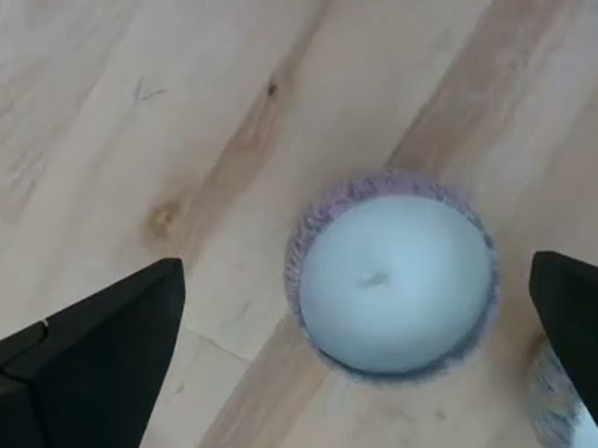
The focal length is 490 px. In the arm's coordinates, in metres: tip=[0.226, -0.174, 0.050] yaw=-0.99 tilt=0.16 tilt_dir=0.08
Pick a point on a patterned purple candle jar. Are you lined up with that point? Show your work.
Patterned purple candle jar: at (390, 265)
Where the gripper would land: (337, 233)
Gap right in the image ≈ 0.015 m
Gap up in the image ≈ -0.008 m
Image right, in the arm's axes = (cos(yaw), sin(yaw)) = (cos(-0.99), sin(-0.99)) = (0.549, -0.836)
Image up, in the arm's axes = (-sin(yaw), cos(yaw)) = (0.836, 0.549)
Move = gap right × image right + gap up × image up = 0.015 × (0.549, -0.836) + (-0.008) × (0.836, 0.549) = (0.002, -0.017) m
New position = tip + move = (0.226, -0.174) + (0.002, -0.017) = (0.228, -0.191) m
Length of the move = √(0.002² + (-0.017)²) = 0.017 m
Lined up (within 0.02 m)? 0.017 < 0.02, so yes
